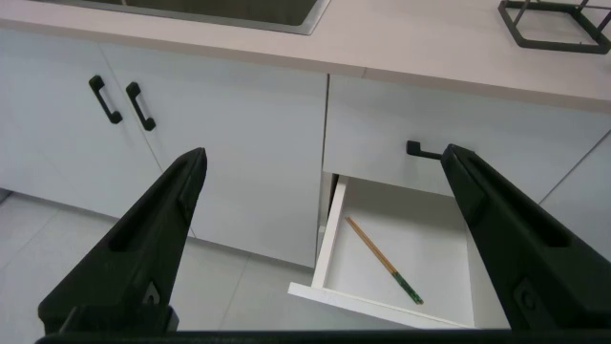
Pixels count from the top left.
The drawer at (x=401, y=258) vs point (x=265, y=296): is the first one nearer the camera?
Yes

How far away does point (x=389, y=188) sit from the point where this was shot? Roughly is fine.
31 inches

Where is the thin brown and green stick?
In the open drawer.

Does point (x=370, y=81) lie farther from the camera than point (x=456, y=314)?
No

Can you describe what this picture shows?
A gripper's dark jaws are in front of white kitchen cabinets with black handles, where a lower drawer is open with a thin brown and green stick inside.

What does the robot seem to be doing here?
It seems to be working with the open drawer, perhaps to take out or put away the thin stick.

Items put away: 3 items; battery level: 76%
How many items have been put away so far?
So far, 3 items have been put away.

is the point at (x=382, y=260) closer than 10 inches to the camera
No

